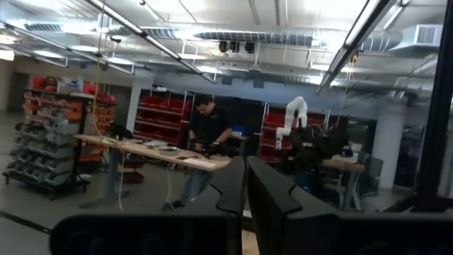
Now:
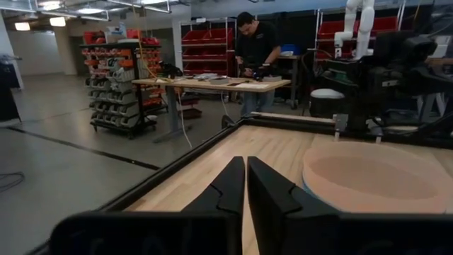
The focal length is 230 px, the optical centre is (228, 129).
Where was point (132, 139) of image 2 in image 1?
[53, 199]
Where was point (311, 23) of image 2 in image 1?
[260, 111]
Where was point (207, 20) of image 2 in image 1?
[167, 89]
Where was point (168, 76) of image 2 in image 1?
[116, 137]
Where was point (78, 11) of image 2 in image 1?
[34, 51]
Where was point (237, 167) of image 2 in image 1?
on the gripper
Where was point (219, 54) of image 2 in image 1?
[173, 122]
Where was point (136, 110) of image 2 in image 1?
[69, 166]
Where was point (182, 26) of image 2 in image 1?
[142, 90]
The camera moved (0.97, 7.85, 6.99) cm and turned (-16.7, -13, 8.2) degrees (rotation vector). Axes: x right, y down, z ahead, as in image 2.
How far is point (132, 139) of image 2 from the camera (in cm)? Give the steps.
Same point in image 1: (53, 199)
Lens distortion: small
With the camera's turn undone = (53, 199) rotated by (16.7, 13, -8.2) degrees = (136, 142)
Disparity in x = 136 − 132 = 4 px, too small to triangulate
Depth ≈ 346.2 cm
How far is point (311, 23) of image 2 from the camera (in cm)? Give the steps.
Same point in image 1: (260, 111)
Lens distortion: small
With the camera's turn undone = (260, 111) rotated by (16.7, 13, -8.2) degrees = (312, 27)
Disparity in y = 27 − 23 = 4 px, too small to triangulate
Depth ≈ 414.0 cm
